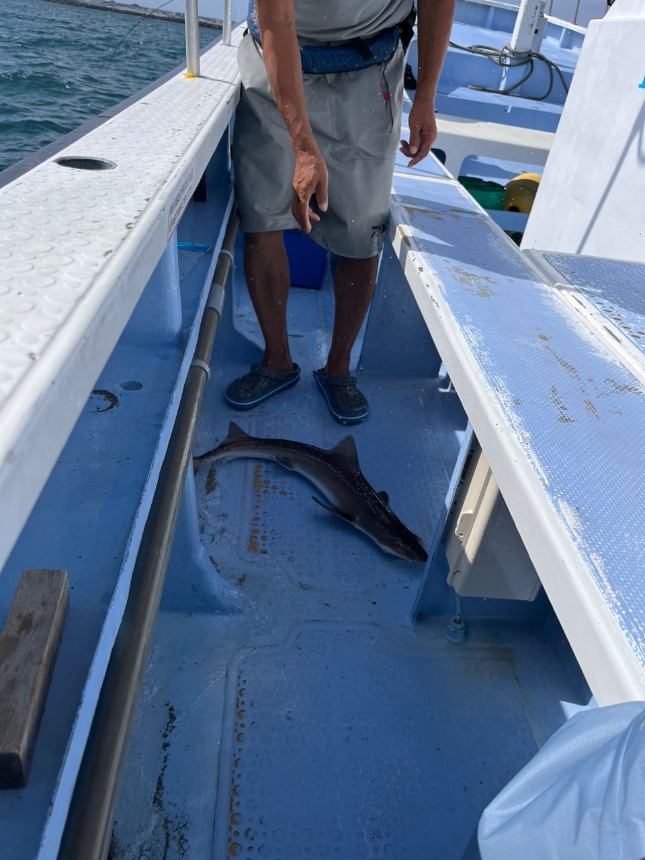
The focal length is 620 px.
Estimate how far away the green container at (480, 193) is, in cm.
489.1
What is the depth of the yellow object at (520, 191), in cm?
490.6
